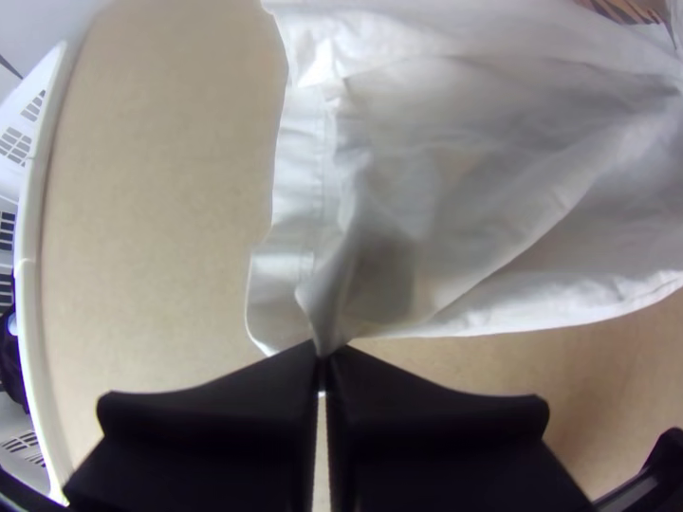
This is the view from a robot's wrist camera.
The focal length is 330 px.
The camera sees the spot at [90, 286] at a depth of 183 millimetres.
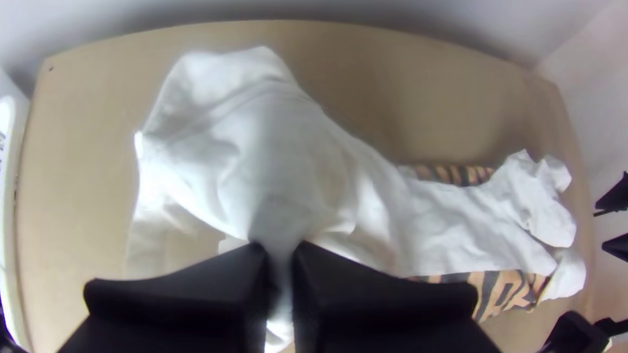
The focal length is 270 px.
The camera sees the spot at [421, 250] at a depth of 247 millimetres.
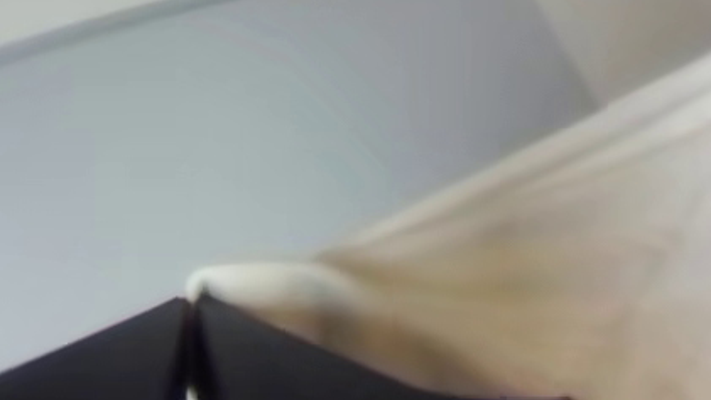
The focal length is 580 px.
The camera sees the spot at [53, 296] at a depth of 712 millimetres.
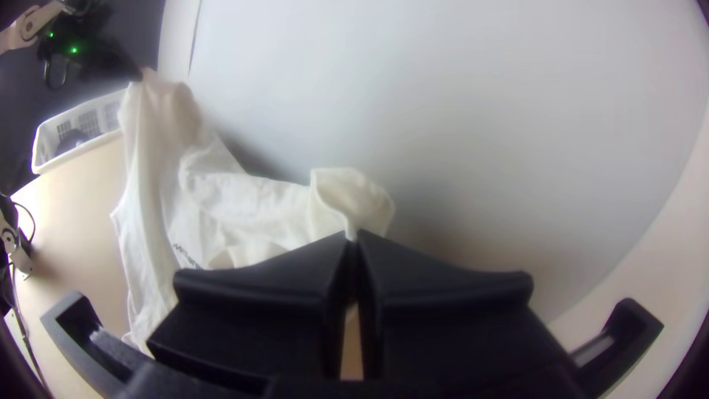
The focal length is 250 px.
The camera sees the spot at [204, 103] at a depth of 983 millimetres.
